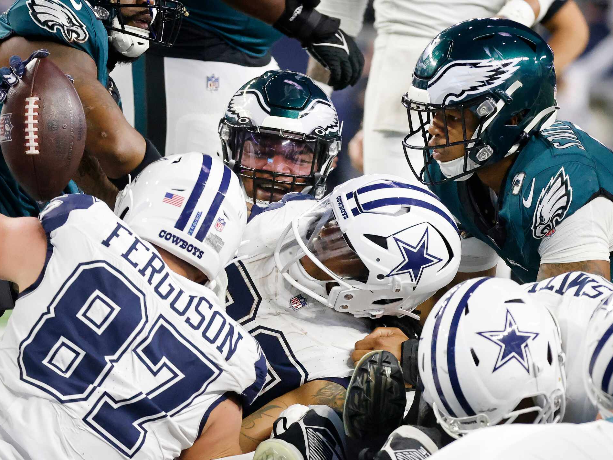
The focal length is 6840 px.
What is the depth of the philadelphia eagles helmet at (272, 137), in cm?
1401.5
